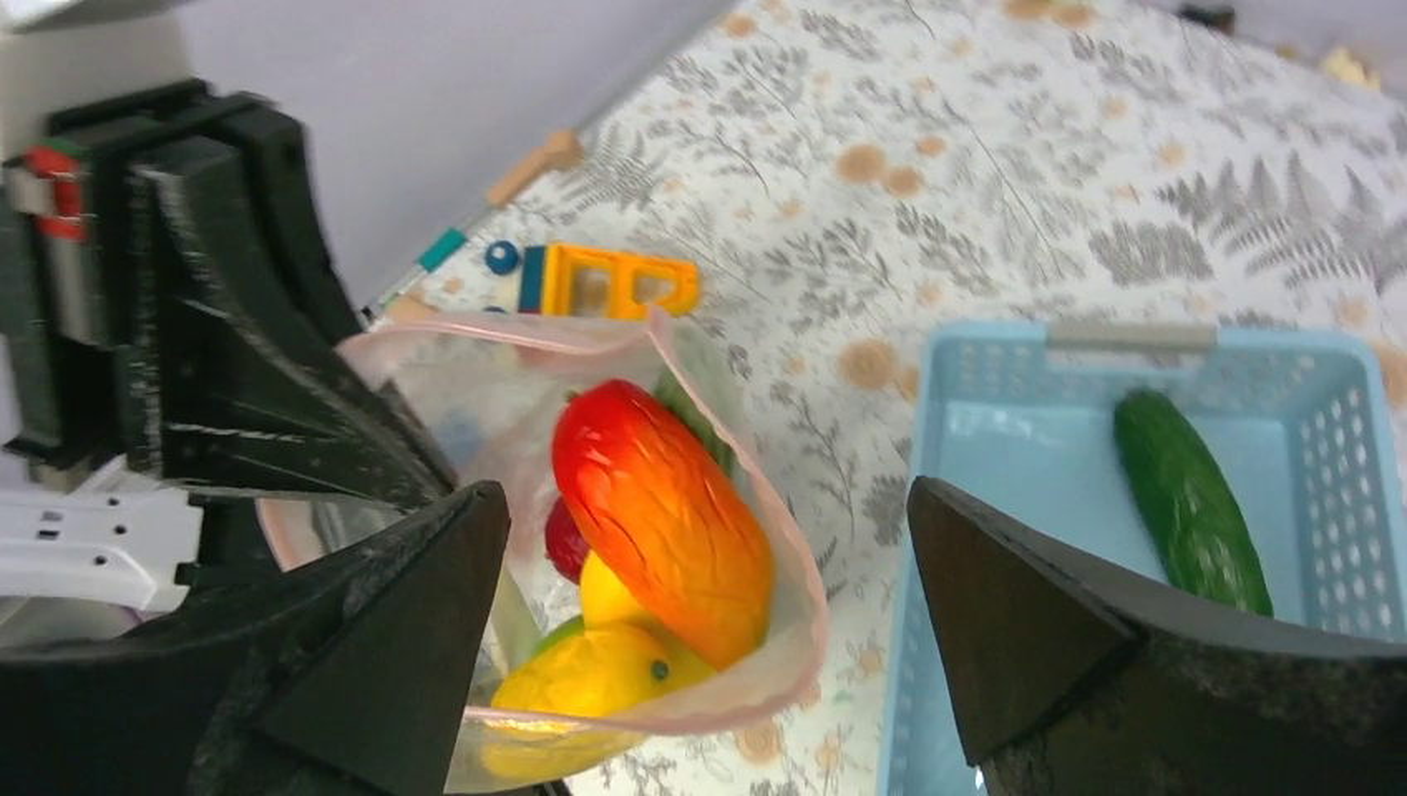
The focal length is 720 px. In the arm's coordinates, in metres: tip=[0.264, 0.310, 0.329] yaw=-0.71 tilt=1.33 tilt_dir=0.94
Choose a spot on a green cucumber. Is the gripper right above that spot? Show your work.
Green cucumber: pixel (1193, 499)
Where the gripper would land: (819, 602)
Offset right in the image ≈ 0.175 m
Offset up in the image ≈ 0.068 m
Image right, in the arm's axes = (cos(yaw), sin(yaw)) = (cos(-0.71), sin(-0.71)) = (0.758, -0.652)
Image up, in the arm's axes = (-sin(yaw), cos(yaw)) = (0.652, 0.758)
Move = offset right * image right + offset up * image up = 0.175 * (0.758, -0.652) + 0.068 * (0.652, 0.758) = (0.177, -0.063) m
New position = tip + move = (0.264, 0.310) + (0.177, -0.063) = (0.441, 0.247) m
Distance to move = sqrt(0.177^2 + (-0.063)^2) = 0.188 m
Lined up (within 0.02 m)? 0.188 >= 0.02, so no
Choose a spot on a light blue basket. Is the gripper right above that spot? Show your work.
Light blue basket: pixel (996, 431)
Where the gripper would land: (819, 602)
Offset right in the image ≈ 0.088 m
Offset up in the image ≈ 0.136 m
Image right, in the arm's axes = (cos(yaw), sin(yaw)) = (cos(-0.71), sin(-0.71)) = (0.758, -0.652)
Image up, in the arm's axes = (-sin(yaw), cos(yaw)) = (0.652, 0.758)
Move = offset right * image right + offset up * image up = 0.088 * (0.758, -0.652) + 0.136 * (0.652, 0.758) = (0.155, 0.046) m
New position = tip + move = (0.264, 0.310) + (0.155, 0.046) = (0.419, 0.356) m
Distance to move = sqrt(0.155^2 + 0.046^2) = 0.162 m
Lined up (within 0.02 m)? 0.162 >= 0.02, so no
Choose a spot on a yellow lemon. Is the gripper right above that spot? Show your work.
Yellow lemon: pixel (583, 680)
Where the gripper would land: (819, 602)
Offset right in the image ≈ -0.076 m
Offset up in the image ≈ -0.027 m
Image right, in the arm's axes = (cos(yaw), sin(yaw)) = (cos(-0.71), sin(-0.71)) = (0.758, -0.652)
Image up, in the arm's axes = (-sin(yaw), cos(yaw)) = (0.652, 0.758)
Move = offset right * image right + offset up * image up = -0.076 * (0.758, -0.652) + (-0.027) * (0.652, 0.758) = (-0.075, 0.029) m
New position = tip + move = (0.264, 0.310) + (-0.075, 0.029) = (0.189, 0.339) m
Distance to move = sqrt((-0.075)^2 + 0.029^2) = 0.080 m
Lined up (within 0.02 m)? 0.080 >= 0.02, so no
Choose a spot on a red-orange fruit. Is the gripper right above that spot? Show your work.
Red-orange fruit: pixel (664, 516)
Where the gripper would land: (819, 602)
Offset right in the image ≈ -0.043 m
Offset up in the image ≈ 0.024 m
Image right, in the arm's axes = (cos(yaw), sin(yaw)) = (cos(-0.71), sin(-0.71)) = (0.758, -0.652)
Image up, in the arm's axes = (-sin(yaw), cos(yaw)) = (0.652, 0.758)
Move = offset right * image right + offset up * image up = -0.043 * (0.758, -0.652) + 0.024 * (0.652, 0.758) = (-0.017, 0.046) m
New position = tip + move = (0.264, 0.310) + (-0.017, 0.046) = (0.247, 0.356) m
Distance to move = sqrt((-0.017)^2 + 0.046^2) = 0.049 m
Lined up (within 0.02 m)? 0.049 >= 0.02, so no
